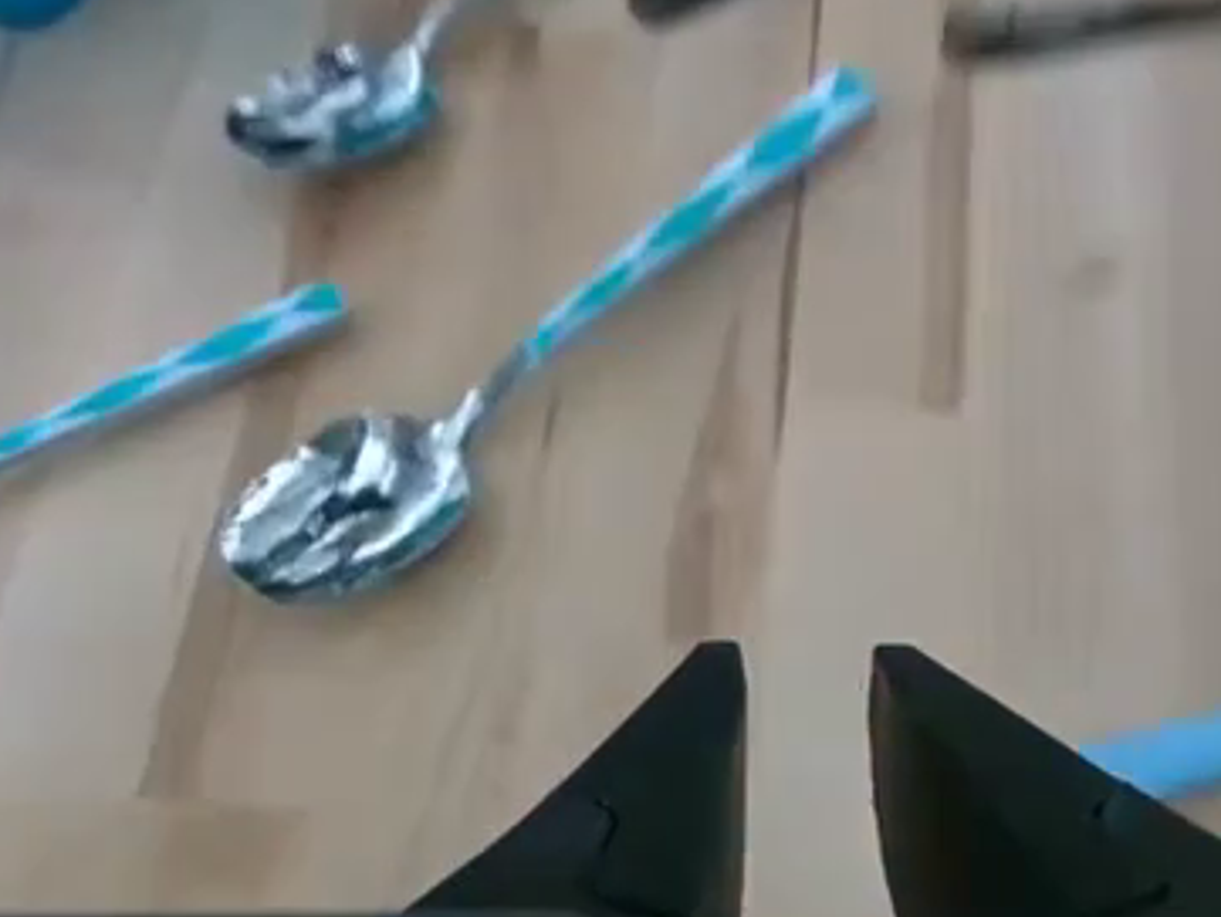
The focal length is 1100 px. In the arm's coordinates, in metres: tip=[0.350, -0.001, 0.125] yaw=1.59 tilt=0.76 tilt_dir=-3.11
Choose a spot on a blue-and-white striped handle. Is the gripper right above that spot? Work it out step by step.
Blue-and-white striped handle: pixel (830, 109)
Spot straight below the gripper: (764, 836)
Gap right in the image ≈ 0.019 m
Gap up in the image ≈ 0.181 m
Image right, in the arm's axes = (cos(yaw), sin(yaw)) = (cos(1.59), sin(1.59)) = (-0.019, 1.000)
Image up, in the arm's axes = (-sin(yaw), cos(yaw)) = (-1.000, -0.019)
Move = gap right × image right + gap up × image up = 0.019 × (-0.019, 1.000) + 0.181 × (-1.000, -0.019) = (-0.181, 0.016) m
New position = tip + move = (0.350, -0.001) + (-0.181, 0.016) = (0.169, 0.015) m
Length of the move = √((-0.181)² + 0.016²) = 0.182 m
Lined up (within 0.02 m)? 0.182 ≥ 0.02, so no
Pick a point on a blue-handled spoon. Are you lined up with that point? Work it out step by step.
Blue-handled spoon: pixel (350, 509)
Spot straight below the gripper: (764, 836)
Gap right in the image ≈ -0.090 m
Gap up in the image ≈ 0.067 m
Image right, in the arm's axes = (cos(yaw), sin(yaw)) = (cos(1.59), sin(1.59)) = (-0.019, 1.000)
Image up, in the arm's axes = (-sin(yaw), cos(yaw)) = (-1.000, -0.019)
Move = gap right × image right + gap up × image up = -0.090 × (-0.019, 1.000) + 0.067 × (-1.000, -0.019) = (-0.065, -0.091) m
New position = tip + move = (0.350, -0.001) + (-0.065, -0.091) = (0.285, -0.092) m
Length of the move = √((-0.065)² + (-0.091)²) = 0.112 m
Lined up (within 0.02 m)? 0.112 ≥ 0.02, so no
